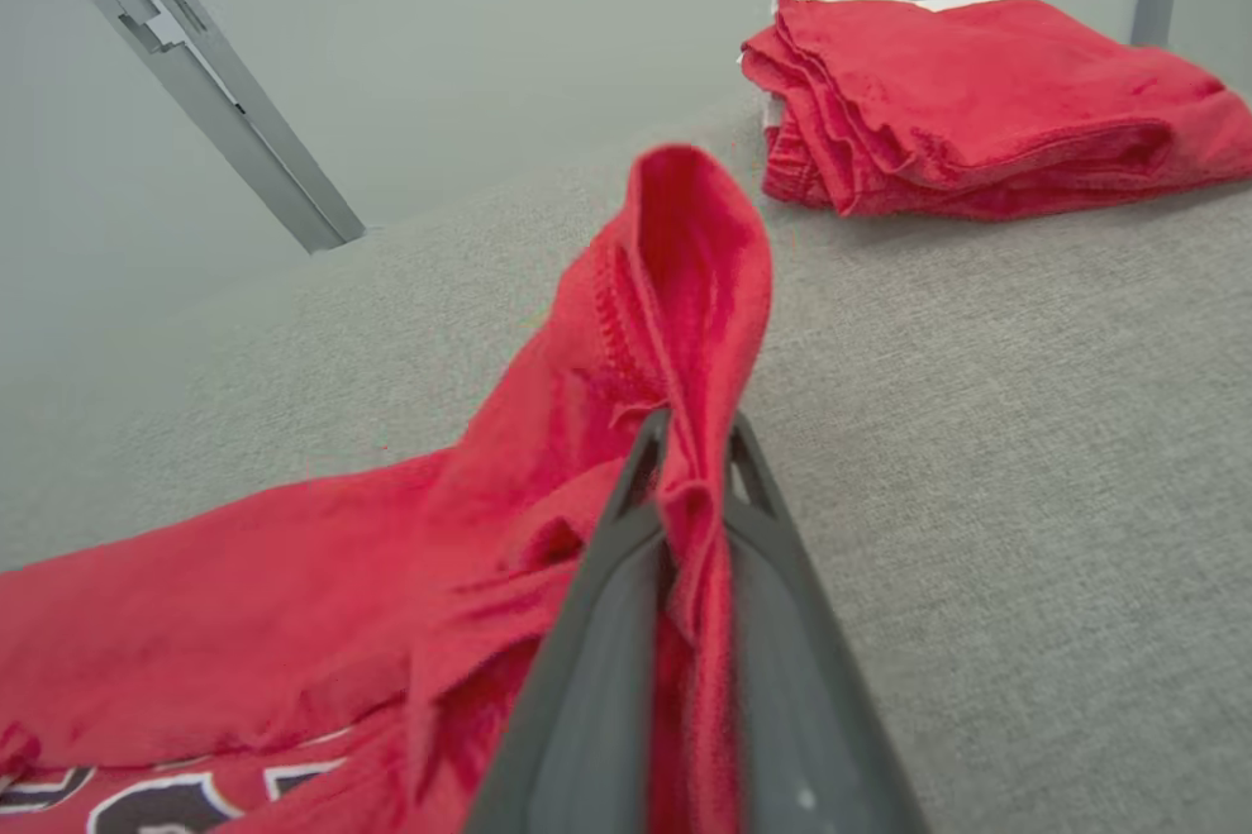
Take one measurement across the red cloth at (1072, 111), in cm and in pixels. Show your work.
True size ~ 14.7 cm
Opposite edges: (787, 105), (1251, 115)
Apparent size = sqrt((1251 - 787)**2 + (115 - 105)**2) = 464 px
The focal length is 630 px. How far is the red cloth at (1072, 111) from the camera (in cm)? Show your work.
Distance = focal length * true size / apparent size = 630 * 14.7 / 464 = 20.0 cm
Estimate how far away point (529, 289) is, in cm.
26.6
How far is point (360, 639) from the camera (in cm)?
14.8
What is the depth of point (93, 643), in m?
0.169
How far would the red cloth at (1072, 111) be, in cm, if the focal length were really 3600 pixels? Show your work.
Distance = focal length * true size / apparent size = 3600 * 14.7 / 464 = 114.1 cm
